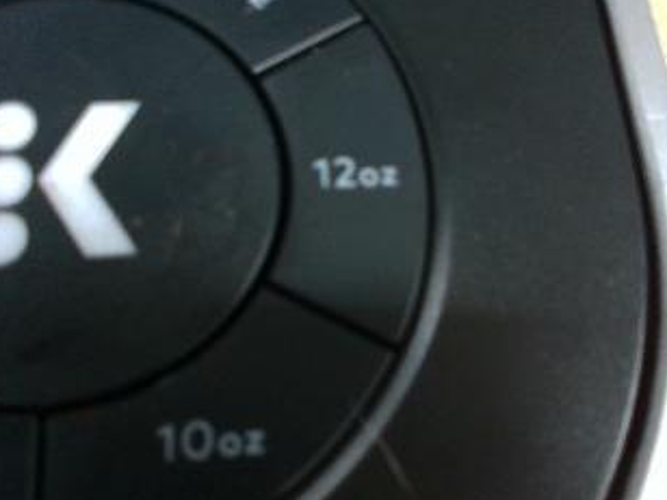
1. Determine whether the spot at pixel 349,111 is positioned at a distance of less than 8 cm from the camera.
yes
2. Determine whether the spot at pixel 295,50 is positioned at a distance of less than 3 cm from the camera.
no
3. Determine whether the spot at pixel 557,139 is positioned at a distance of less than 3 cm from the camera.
no
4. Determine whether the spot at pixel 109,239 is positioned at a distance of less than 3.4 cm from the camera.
no
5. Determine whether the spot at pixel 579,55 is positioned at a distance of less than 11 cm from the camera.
yes
